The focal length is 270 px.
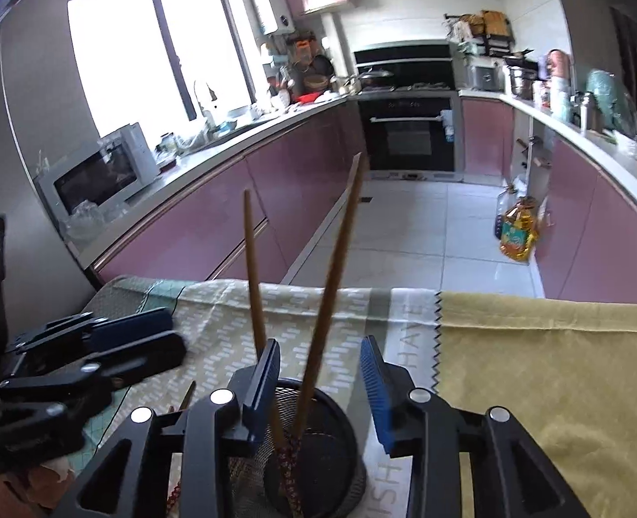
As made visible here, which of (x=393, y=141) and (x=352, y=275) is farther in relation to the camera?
(x=393, y=141)

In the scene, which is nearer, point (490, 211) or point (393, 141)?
point (490, 211)

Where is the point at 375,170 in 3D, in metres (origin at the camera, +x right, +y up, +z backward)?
(0.487, 0.771, -2.251)

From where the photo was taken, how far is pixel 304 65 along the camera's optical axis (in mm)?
2087

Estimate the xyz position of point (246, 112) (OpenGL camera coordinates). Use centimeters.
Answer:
(-50.7, 104.7, -169.1)

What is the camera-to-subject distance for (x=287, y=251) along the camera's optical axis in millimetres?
1382

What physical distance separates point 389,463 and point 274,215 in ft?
3.882

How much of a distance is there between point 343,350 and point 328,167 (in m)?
1.684

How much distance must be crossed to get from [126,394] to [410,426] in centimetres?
34.7

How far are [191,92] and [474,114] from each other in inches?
77.71

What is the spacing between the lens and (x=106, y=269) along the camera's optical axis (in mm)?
550

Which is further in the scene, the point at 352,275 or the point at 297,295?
the point at 352,275

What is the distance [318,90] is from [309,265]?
5.673 ft

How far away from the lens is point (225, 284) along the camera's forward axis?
350mm

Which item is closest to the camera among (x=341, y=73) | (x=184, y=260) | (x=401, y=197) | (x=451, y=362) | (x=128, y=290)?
(x=451, y=362)

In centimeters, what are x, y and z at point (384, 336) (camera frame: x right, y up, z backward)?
(6.2, -7.3, -24.6)

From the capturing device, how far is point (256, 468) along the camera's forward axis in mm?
170

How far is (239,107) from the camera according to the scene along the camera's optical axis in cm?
177.1

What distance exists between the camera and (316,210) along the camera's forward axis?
5.436 feet

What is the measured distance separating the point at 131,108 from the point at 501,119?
7.892 ft

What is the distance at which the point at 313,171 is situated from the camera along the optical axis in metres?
1.591

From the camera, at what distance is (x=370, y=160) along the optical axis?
2.207 m

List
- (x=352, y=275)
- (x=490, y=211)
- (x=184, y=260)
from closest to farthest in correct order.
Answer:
(x=184, y=260)
(x=352, y=275)
(x=490, y=211)
